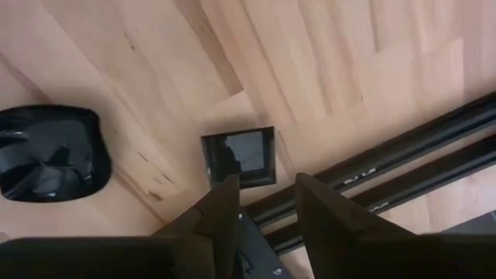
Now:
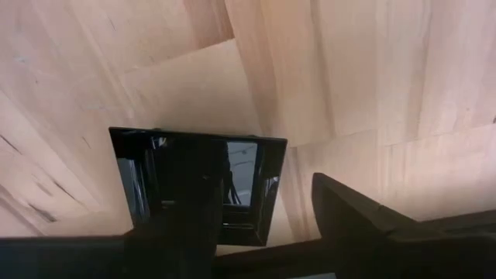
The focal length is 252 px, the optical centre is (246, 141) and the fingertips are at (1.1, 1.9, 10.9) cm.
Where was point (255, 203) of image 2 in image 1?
[266, 164]
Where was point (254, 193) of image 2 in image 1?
[265, 159]
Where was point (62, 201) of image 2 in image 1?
[166, 186]
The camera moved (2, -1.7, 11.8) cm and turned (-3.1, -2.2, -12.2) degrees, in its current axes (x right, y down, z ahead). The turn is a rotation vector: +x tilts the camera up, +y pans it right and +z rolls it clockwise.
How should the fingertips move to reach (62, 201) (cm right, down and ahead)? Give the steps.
Match in image 1: (166, 186)
Lens distortion: small
Corrected for the turn = (166, 186) rotated by (3.1, 2.2, 12.2) degrees = (171, 155)
Shift in x = 171 - 62 = 109 px
Pixels from centre = 171 - 246 = -75 px
Depth = (focal length * move right - pixels from centre * move ahead) / shift = (252 * 2 - (-75) * 11.8) / 109 = (504 - (-885)) / 109 = 1389 / 109 = 12.7 cm
Right of the camera = (x - centre x) * depth / focal length = (62 - 246) * 12.7 / 252 = -9.3 cm
Down from the camera = (y - centre y) * depth / focal length = (201 - 141) * 12.7 / 252 = 3.0 cm
From the fingertips = (right, down, depth) - fingertips = (-9.3, 3.0, 12.7) - (1.1, 1.9, 10.9) = (-10.4, 1.1, 1.8) cm
Between the fingers? no
